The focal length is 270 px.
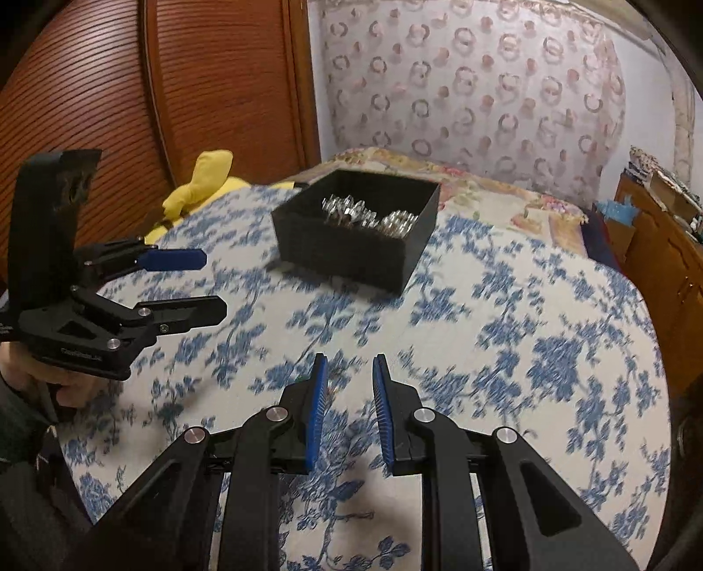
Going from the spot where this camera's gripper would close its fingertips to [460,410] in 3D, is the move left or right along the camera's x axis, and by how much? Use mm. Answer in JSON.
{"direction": "right", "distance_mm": 68}

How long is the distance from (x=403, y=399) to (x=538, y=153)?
210.6cm

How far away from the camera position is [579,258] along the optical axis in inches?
9.75

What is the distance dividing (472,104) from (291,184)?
158.2cm

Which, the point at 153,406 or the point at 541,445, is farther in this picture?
the point at 153,406

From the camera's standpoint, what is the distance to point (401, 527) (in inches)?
4.05

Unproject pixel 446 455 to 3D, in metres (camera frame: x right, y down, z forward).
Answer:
(0.026, 0.042, 0.060)

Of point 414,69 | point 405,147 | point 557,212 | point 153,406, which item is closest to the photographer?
point 153,406

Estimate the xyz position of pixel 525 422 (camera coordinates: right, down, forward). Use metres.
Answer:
(0.114, 0.082, 0.135)

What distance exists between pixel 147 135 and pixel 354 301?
922 millimetres

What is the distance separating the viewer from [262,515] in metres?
0.042

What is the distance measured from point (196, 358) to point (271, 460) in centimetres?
16.6

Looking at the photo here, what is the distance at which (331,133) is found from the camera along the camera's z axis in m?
2.062

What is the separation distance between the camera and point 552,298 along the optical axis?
0.680 feet

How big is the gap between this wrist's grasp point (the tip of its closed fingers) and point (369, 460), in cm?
5.8

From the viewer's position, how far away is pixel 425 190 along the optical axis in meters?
0.271

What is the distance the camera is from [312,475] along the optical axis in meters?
0.129

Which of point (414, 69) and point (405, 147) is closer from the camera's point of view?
point (414, 69)

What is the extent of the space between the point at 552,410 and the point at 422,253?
0.618 ft

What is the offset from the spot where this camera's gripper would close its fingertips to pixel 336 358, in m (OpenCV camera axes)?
(-0.010, 0.007, 0.057)

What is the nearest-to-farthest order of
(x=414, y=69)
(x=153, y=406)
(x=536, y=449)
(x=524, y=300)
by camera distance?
(x=536, y=449) < (x=153, y=406) < (x=524, y=300) < (x=414, y=69)

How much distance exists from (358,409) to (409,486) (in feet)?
0.190

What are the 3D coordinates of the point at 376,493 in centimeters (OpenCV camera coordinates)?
(1.4, 10.8, 11.9)

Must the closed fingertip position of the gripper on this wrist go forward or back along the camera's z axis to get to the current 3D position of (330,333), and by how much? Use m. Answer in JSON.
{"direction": "forward", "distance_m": 0.073}

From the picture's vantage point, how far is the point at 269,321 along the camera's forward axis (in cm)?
21.5

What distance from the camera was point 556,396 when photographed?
142mm

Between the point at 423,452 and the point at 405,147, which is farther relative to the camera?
the point at 405,147
